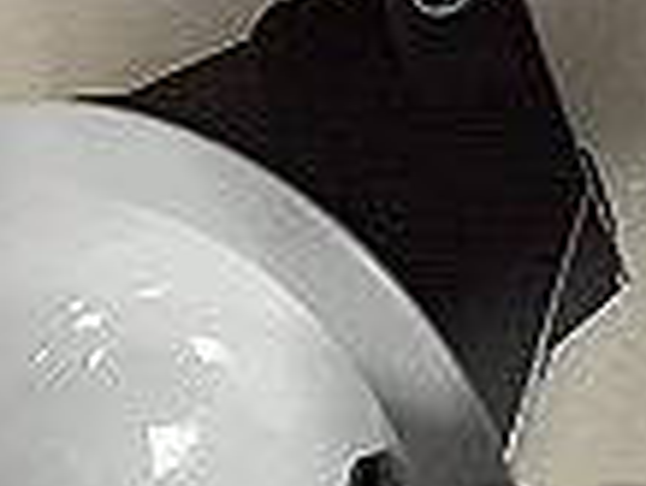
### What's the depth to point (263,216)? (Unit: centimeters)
About 13.6 centimeters.

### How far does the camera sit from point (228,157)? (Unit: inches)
About 5.2 inches.

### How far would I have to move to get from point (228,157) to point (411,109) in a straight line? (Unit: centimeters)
About 30.9 centimeters.

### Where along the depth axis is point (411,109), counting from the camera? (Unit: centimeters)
About 41.4 centimeters.

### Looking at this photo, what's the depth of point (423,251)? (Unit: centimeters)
About 38.9 centimeters.

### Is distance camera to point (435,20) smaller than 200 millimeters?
No.

